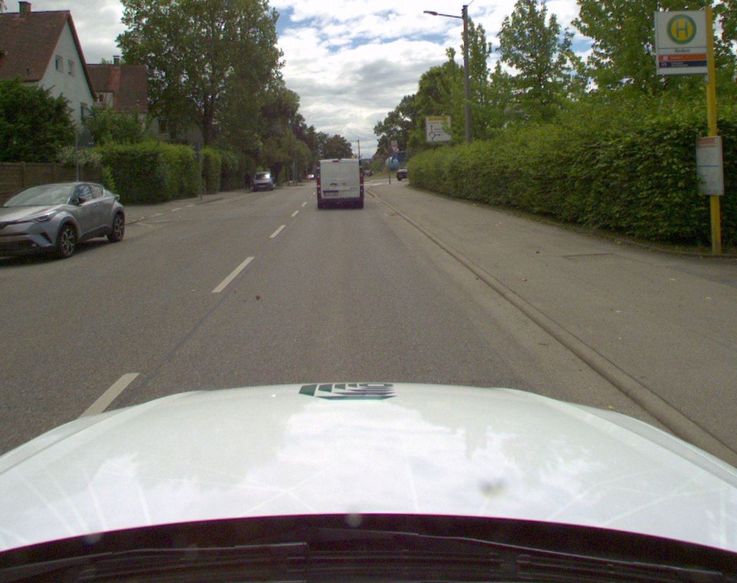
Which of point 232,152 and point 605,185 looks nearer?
point 605,185

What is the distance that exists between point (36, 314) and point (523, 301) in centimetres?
545

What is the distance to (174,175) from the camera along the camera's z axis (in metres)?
31.0

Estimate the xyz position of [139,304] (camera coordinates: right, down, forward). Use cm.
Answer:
(-272, 14, 685)

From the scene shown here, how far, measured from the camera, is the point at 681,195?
880 centimetres

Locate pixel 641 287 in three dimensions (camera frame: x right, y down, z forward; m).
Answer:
(3.07, -0.09, 6.80)

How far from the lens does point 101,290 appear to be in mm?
7716

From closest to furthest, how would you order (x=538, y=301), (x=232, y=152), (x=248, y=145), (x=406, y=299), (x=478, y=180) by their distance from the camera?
1. (x=538, y=301)
2. (x=406, y=299)
3. (x=478, y=180)
4. (x=232, y=152)
5. (x=248, y=145)

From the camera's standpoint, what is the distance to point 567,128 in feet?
40.1

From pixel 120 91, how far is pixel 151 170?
2496 cm

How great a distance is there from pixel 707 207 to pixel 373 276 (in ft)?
17.0

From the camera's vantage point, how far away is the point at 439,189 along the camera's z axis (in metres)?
29.8

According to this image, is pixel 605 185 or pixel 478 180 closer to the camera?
pixel 605 185

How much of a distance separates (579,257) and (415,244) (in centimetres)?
337

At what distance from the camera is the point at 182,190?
33796 millimetres

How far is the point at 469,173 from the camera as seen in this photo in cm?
2220

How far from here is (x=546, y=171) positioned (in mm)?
13951

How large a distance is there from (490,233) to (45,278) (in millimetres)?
8425

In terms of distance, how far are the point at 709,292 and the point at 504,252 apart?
3627 millimetres

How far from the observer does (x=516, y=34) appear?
65.3 feet

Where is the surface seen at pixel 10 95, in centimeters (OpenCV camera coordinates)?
(-1258, -664, 1862)

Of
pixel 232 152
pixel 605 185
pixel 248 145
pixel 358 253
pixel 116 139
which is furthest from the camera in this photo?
pixel 248 145

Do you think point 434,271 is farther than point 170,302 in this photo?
Yes
